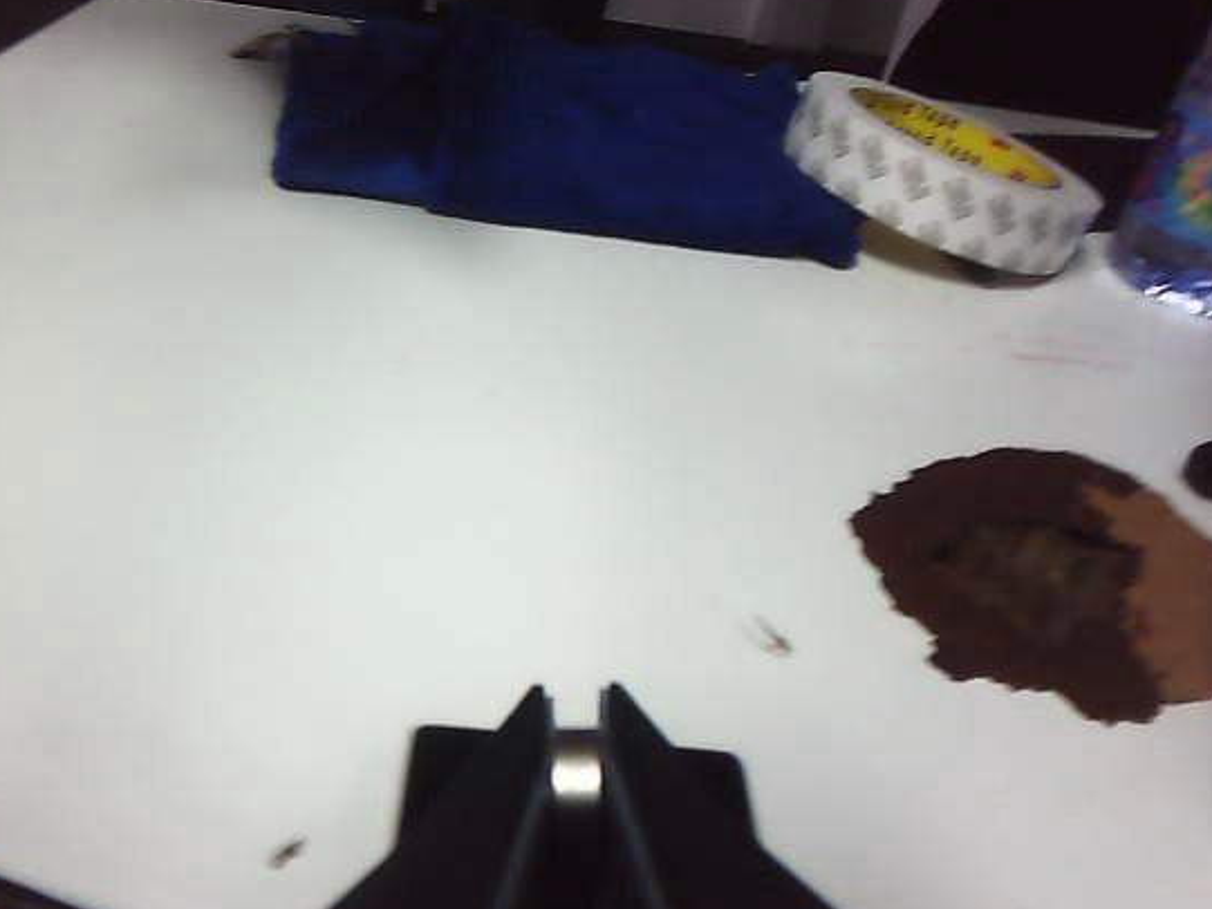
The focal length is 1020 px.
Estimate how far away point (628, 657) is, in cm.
20.4
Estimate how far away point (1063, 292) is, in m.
0.378
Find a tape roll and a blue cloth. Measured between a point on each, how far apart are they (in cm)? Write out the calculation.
Tape roll: pixel (944, 169), depth: about 34.3 cm
Blue cloth: pixel (545, 126), depth: about 37.1 cm
Offset across the image: about 13.6 cm
Depth offset = 37.1 - 34.3 = 2.8 cm
Distance = sqrt(offset across the image^2 + depth offset^2) = sqrt(13.6^2 + 2.8^2) = 13.9 cm
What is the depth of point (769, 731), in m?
0.195
